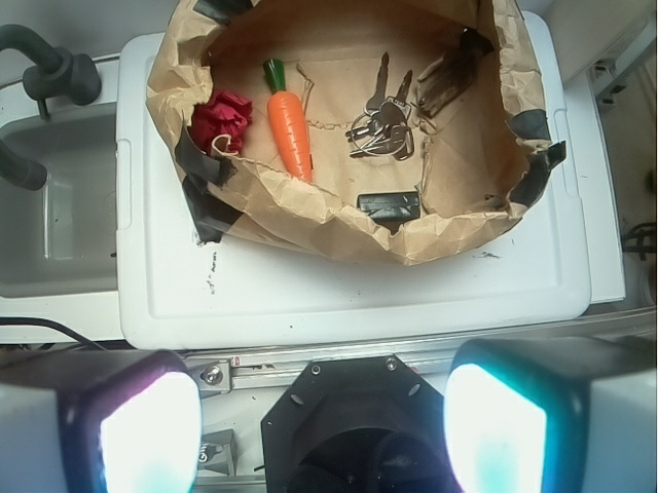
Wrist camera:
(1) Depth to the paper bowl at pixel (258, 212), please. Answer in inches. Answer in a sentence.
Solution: The paper bowl at pixel (258, 212) has a depth from the camera of 7.9 in.
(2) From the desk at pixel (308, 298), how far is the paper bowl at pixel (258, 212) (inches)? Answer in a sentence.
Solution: Measured point to point, the desk at pixel (308, 298) and the paper bowl at pixel (258, 212) are 4.4 in apart.
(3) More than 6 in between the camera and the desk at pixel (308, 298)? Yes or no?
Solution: yes
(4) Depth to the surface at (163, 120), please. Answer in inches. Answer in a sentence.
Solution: The distance between the lens and the surface at (163, 120) is 7.6 in.
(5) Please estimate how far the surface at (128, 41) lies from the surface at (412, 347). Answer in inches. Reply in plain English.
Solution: Straight-line distance, the surface at (128, 41) to the surface at (412, 347): 15.6 in.
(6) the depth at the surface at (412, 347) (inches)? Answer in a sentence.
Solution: Along the camera's viewing axis, the surface at (412, 347) is 11.3 in out.
